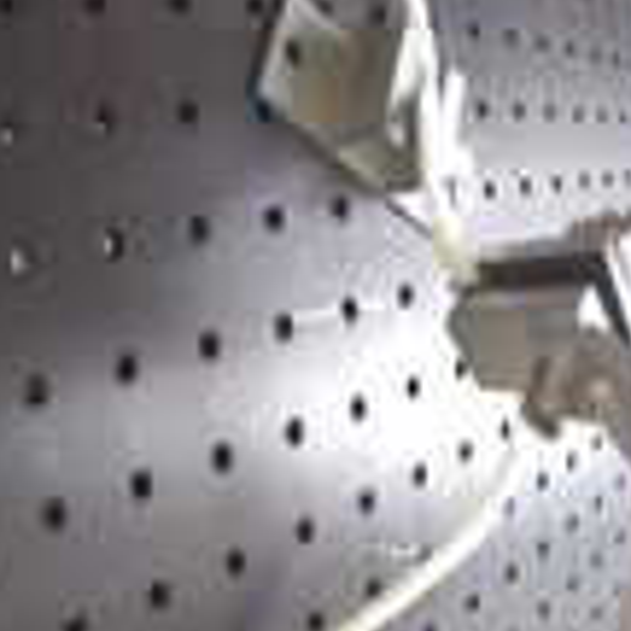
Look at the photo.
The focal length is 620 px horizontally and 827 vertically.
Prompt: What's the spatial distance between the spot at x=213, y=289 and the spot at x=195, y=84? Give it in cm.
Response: Just about 4.3 centimetres.

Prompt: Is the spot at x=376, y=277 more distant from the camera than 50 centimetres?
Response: nope

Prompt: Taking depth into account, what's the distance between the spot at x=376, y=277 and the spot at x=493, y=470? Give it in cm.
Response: Just about 8.4 centimetres.

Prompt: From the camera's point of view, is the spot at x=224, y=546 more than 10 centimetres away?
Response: yep

